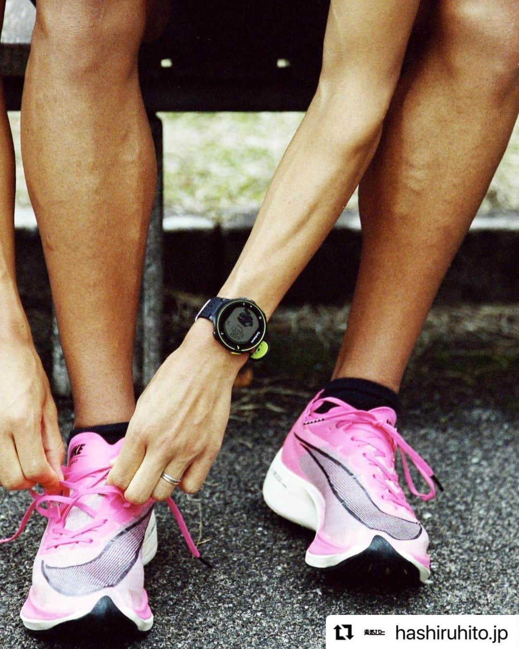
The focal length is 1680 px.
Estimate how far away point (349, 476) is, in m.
1.354
